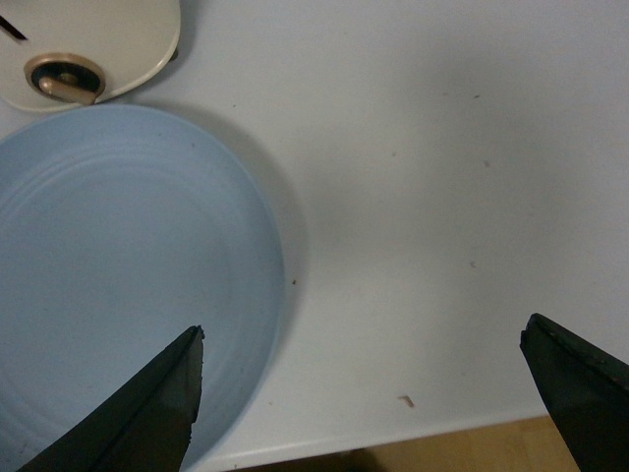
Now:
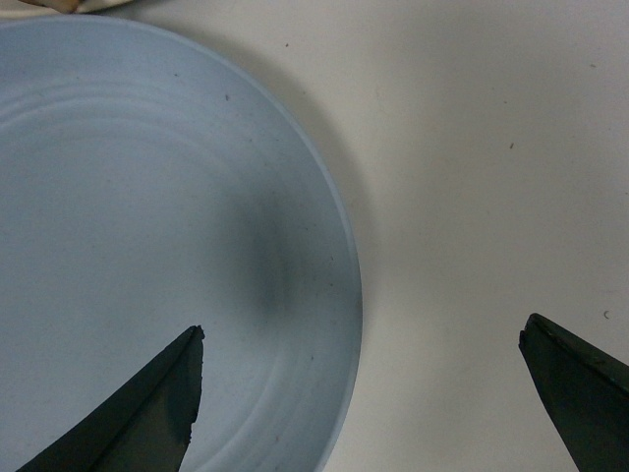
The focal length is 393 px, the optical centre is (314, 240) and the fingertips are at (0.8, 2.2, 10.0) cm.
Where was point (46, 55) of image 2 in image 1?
[75, 132]
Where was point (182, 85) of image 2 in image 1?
[163, 140]
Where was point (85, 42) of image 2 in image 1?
[99, 121]
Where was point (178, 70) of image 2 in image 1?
[160, 131]
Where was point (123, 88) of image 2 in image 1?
[126, 147]
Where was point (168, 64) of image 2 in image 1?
[153, 128]
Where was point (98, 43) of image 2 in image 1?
[107, 121]
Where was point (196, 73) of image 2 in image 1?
[172, 132]
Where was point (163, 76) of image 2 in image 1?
[151, 136]
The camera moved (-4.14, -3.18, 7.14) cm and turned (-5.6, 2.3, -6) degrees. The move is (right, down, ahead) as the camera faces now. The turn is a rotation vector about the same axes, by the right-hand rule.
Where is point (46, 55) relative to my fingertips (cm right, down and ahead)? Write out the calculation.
In image 1: (75, 132)
Lens distortion: small, but there's too little parallax to triangulate reliably
Depth by eye ≈ 16.0 cm
Right of the camera ≈ -11.1 cm
Down from the camera ≈ -7.7 cm
Offset = (right, down, depth) − fingertips = (-11.1, -7.7, 16.0) − (0.8, 2.2, 10.0) = (-11.9, -9.9, 6.0) cm
Would the fingertips close on that exact spot? no
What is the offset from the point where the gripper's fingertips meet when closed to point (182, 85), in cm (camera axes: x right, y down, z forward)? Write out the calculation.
In image 1: (163, 140)
Lens distortion: small
With the camera's turn undone = (163, 140) rotated by (5.6, -2.3, 6) degrees = (153, 79)
Disparity in x = 153 − 182 = -29 px
Pixels from centre = 153 − 314 = -161 px
Depth = (focal length × move right − pixels from centre × move ahead) ÷ disparity = (393 × (-4.14) − (-161) × 7.14) ÷ (-29) = (-1627.02 − (-1149.54)) ÷ (-29) = -477.48 ÷ (-29) = 16.5 cm
Right of the camera = (x − centre x) × depth ÷ focal length = (182 − 314) × 16.5 ÷ 393 = -5.5 cm
Down from the camera = (y − centre y) × depth ÷ focal length = (85 − 240) × 16.5 ÷ 393 = -6.5 cm
Offset = (right, down, depth) − fingertips = (-5.5, -6.5, 16.5) − (0.8, 2.2, 10.0) = (-6.3, -8.7, 6.5) cm
Would the fingertips close on that exact spot? no
